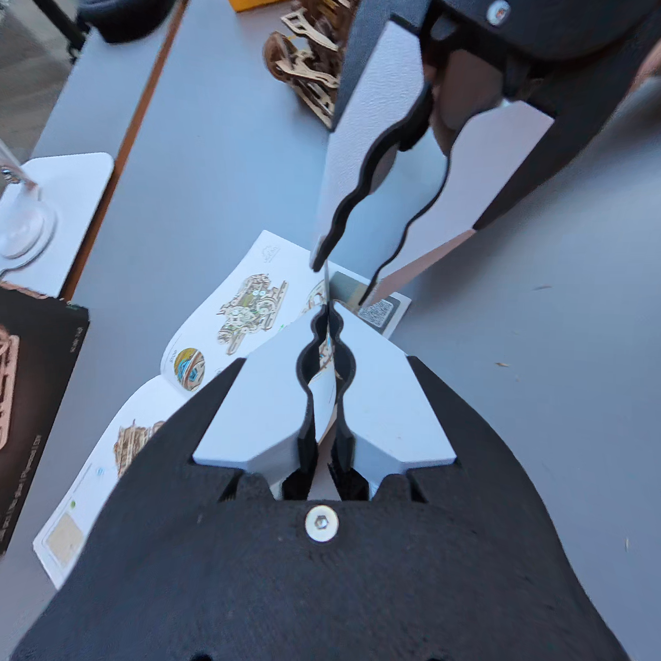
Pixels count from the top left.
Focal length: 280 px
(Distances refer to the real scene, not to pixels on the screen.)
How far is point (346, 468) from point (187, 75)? The direct distance between point (346, 468) and point (187, 75) works out to 0.457 m.
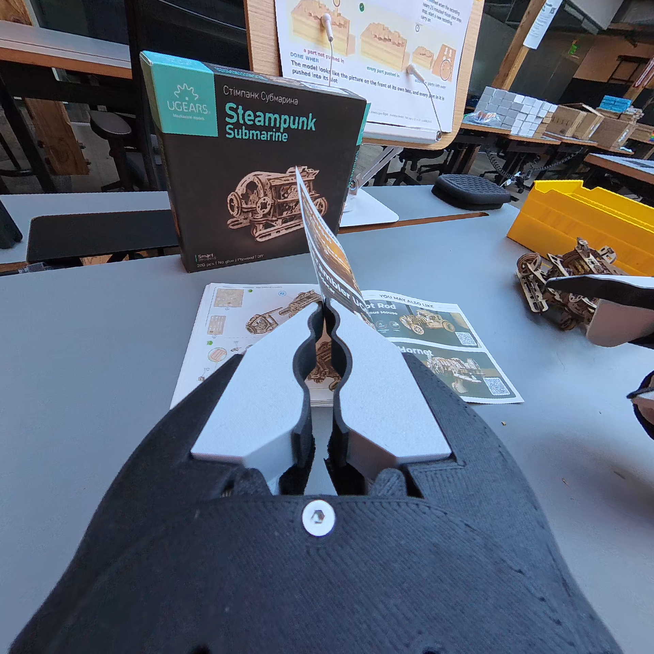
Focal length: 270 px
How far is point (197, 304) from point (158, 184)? The direct distance between point (197, 304) and point (158, 184) works out to 0.961 m.
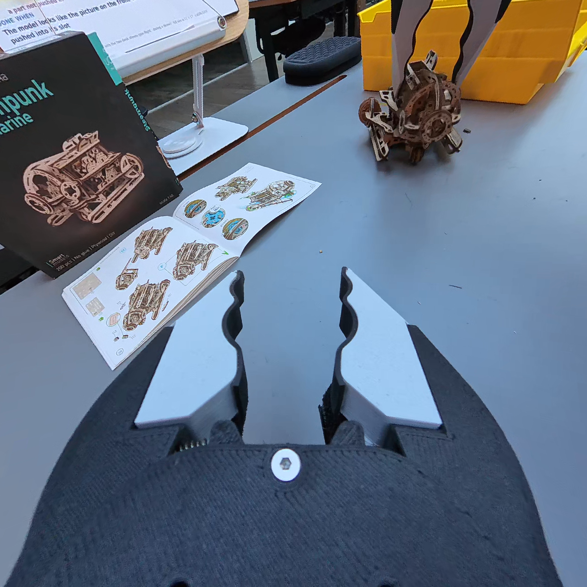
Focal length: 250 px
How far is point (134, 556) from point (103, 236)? The direct distance between point (134, 556) and point (103, 236) works out to 0.370 m.
